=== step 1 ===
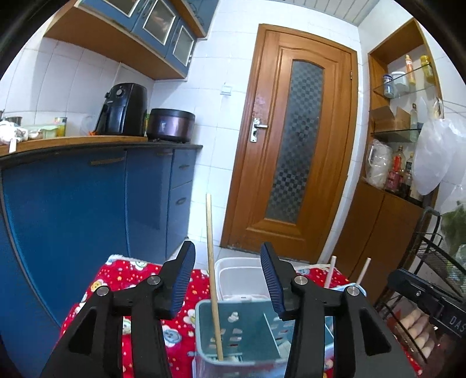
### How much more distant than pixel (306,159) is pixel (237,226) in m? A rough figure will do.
The camera's distance to pixel (237,226) is greater than its distance to pixel (306,159) by 0.2 meters.

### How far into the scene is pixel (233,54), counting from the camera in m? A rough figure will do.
In camera coordinates, pixel (233,54) has a depth of 1.1 meters.

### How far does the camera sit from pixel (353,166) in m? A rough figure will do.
From the look of it, pixel (353,166) is 1.1 meters from the camera.

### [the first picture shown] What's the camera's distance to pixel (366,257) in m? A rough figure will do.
Pixel (366,257) appears at a camera distance of 0.8 meters.

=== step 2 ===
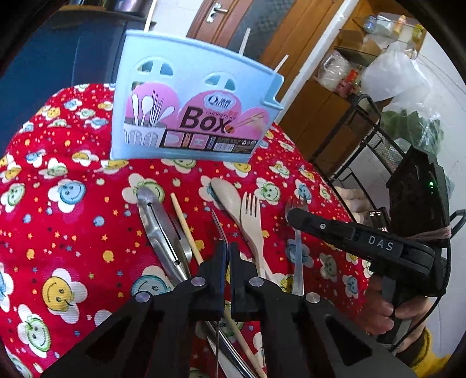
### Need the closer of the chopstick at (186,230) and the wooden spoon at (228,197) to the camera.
For the chopstick at (186,230) versus the wooden spoon at (228,197), closer to the camera is the chopstick.

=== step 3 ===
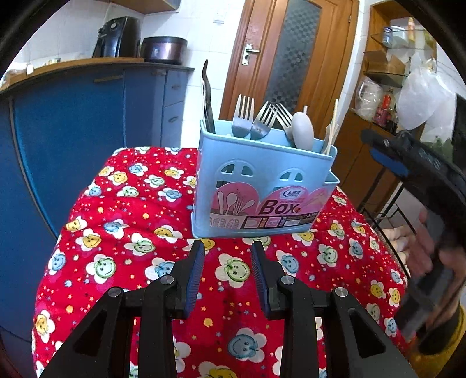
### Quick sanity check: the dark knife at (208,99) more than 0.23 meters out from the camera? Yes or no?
no

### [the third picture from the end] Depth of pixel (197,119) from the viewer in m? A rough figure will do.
The z-distance from the camera to pixel (197,119) is 1.2 meters.

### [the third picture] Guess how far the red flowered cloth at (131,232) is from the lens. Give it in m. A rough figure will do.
In camera coordinates, the red flowered cloth at (131,232) has a depth of 0.2 meters.

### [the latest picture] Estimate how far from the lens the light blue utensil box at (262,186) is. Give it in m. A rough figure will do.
Relative to the camera, the light blue utensil box at (262,186) sits at a depth of 0.2 meters.

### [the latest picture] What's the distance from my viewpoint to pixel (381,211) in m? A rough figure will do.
Pixel (381,211) appears at a camera distance of 0.6 meters.

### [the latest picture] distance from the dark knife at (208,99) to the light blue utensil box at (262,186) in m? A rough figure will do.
From the dark knife at (208,99) to the light blue utensil box at (262,186) it is 0.1 meters.

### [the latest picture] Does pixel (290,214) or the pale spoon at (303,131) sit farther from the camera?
Between pixel (290,214) and the pale spoon at (303,131), the one lying at greater depth is pixel (290,214).

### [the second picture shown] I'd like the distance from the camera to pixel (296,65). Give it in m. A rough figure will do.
From where the picture was taken, pixel (296,65) is about 1.0 meters away.

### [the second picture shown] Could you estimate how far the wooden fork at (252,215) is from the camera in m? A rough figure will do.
The picture puts the wooden fork at (252,215) at a depth of 0.2 meters.

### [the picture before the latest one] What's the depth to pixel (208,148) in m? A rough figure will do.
Pixel (208,148) has a depth from the camera of 0.2 meters.

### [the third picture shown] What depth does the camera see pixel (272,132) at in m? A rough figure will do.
In camera coordinates, pixel (272,132) has a depth of 0.2 meters.

